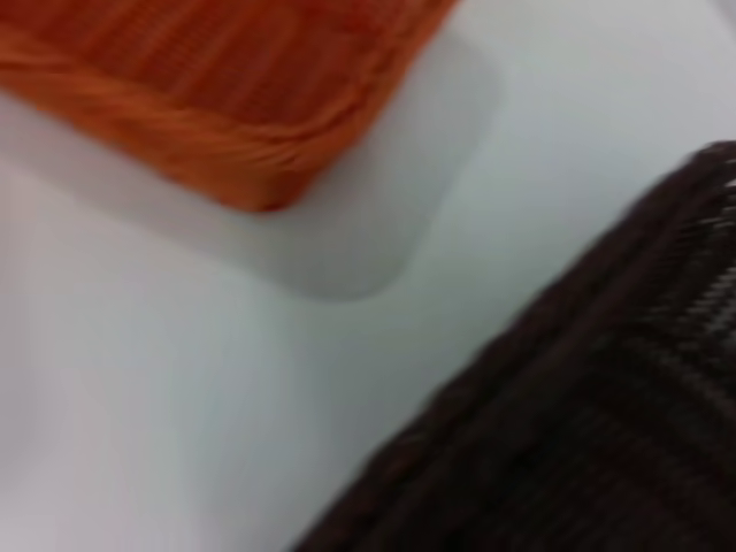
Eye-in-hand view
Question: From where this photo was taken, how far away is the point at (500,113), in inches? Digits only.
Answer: 15.2

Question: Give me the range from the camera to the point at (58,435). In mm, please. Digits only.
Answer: 252

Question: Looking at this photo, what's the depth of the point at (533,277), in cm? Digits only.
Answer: 33.5

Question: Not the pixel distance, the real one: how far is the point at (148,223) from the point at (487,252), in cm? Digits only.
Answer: 15.6

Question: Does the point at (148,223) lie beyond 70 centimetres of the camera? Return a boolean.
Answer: False

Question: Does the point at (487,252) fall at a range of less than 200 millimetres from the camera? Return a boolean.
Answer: False

